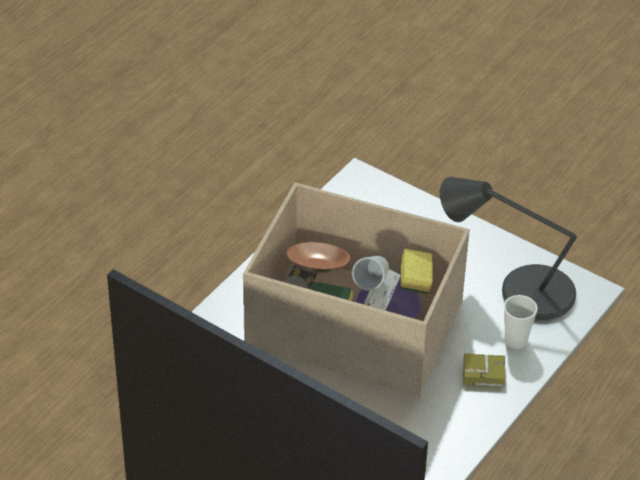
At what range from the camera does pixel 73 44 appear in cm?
614.0

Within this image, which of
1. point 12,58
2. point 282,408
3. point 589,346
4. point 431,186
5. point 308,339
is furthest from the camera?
point 12,58

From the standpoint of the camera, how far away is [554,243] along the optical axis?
5.504 meters

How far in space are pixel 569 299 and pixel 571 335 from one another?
0.093 meters

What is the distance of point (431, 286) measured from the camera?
13.462 feet

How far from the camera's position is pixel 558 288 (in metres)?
4.114

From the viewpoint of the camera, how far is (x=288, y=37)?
6183 millimetres

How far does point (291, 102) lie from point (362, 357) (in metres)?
2.175

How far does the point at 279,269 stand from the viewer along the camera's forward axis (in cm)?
408.8

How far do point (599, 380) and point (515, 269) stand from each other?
3.520 feet

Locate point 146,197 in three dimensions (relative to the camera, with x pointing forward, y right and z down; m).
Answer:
(5.619, -0.525, -0.129)

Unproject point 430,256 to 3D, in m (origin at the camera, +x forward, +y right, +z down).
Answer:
(3.994, 0.238, 0.035)

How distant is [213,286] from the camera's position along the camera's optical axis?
535.7 centimetres

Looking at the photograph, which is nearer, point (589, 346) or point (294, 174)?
point (589, 346)

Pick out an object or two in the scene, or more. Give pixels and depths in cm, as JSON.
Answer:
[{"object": "box", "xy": [484, 369], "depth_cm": 393.1}, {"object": "bowl", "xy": [317, 257], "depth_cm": 403.8}]

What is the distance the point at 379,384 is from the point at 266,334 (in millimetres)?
262

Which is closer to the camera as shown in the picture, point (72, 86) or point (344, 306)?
point (344, 306)

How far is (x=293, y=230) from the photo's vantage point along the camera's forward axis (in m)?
4.115
